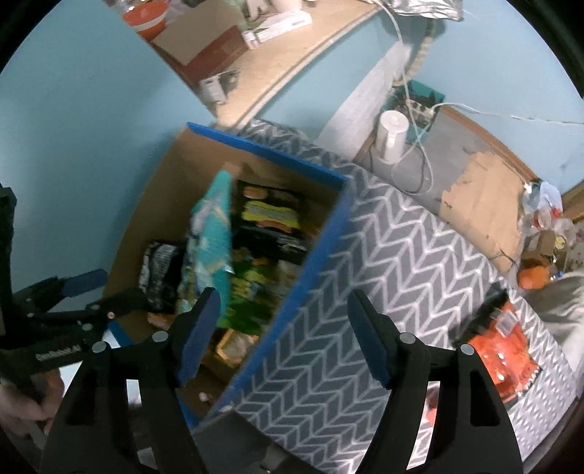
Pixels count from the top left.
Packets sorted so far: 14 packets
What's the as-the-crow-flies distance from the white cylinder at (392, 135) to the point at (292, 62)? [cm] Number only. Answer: 57.3
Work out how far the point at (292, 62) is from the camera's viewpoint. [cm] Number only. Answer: 32.1
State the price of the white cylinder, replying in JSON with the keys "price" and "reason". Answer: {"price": null, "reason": "The photo doesn't show what the white cylinder cost, so I can't tell."}
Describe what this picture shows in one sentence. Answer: A black gripper reaches over a grey and white chevron-patterned surface holding an open box of assorted packets, with a red packet lying to the right and a white cylinder with cables near the light blue wall.
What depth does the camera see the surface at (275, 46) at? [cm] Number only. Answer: 34.7
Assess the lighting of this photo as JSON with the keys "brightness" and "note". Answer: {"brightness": "moderate", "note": "The scene is lit well enough to make out the main objects, though the inside of the box and the gripper are darker."}
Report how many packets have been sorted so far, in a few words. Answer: 14 packets
